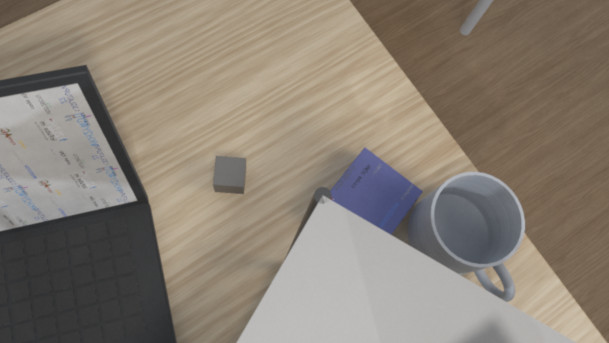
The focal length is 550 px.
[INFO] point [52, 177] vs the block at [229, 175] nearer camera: Point [52, 177]
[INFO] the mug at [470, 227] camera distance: 571mm
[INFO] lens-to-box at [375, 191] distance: 548mm
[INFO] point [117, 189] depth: 505mm
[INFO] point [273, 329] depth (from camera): 240mm
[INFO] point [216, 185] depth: 534mm
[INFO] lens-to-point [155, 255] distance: 526mm
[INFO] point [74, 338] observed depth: 498mm
